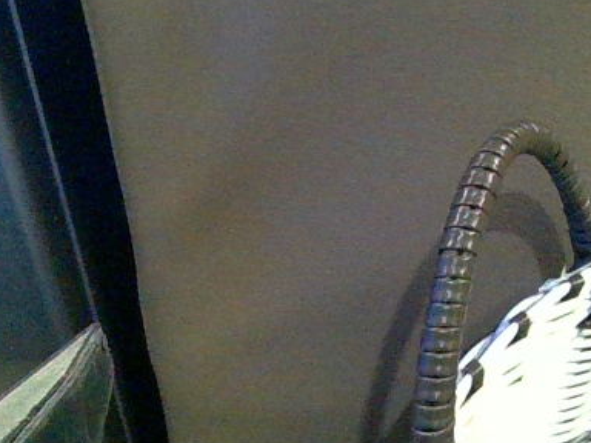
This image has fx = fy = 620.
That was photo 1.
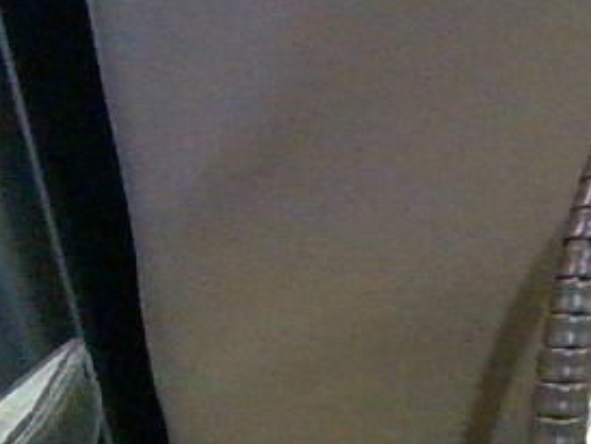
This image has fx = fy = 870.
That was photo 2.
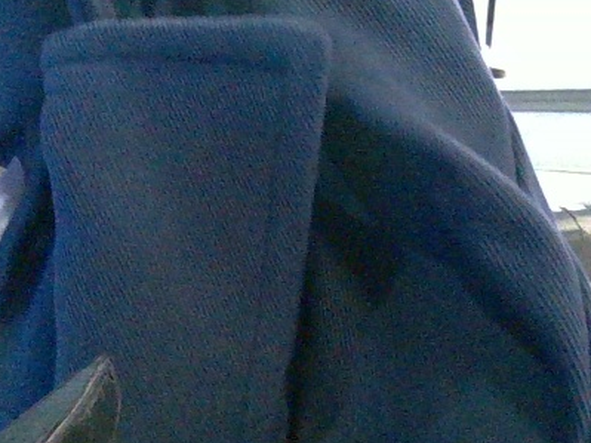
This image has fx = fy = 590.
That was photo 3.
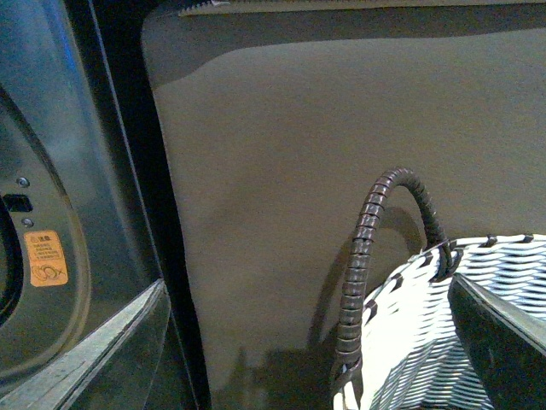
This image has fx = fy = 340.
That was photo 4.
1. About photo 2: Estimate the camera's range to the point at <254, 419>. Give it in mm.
341 millimetres
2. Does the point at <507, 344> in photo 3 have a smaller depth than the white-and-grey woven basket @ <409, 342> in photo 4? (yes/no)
Yes
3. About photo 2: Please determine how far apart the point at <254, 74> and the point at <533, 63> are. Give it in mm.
85 millimetres
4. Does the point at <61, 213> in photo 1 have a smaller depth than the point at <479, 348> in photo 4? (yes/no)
No
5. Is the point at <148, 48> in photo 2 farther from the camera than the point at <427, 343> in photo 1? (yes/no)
Yes
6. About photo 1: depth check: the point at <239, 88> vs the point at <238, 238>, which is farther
The point at <238, 238>
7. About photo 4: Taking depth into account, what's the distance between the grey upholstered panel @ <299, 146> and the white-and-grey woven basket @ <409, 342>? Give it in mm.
195 millimetres
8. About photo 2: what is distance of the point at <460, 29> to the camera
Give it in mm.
247 millimetres
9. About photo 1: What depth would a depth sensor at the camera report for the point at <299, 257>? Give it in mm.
292 millimetres
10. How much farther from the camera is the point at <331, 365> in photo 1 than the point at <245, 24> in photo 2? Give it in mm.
68 millimetres
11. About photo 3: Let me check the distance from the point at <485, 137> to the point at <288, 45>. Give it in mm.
39 millimetres
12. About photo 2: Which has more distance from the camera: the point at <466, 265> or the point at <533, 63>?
The point at <466, 265>
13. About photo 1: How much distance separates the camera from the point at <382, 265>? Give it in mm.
291 millimetres
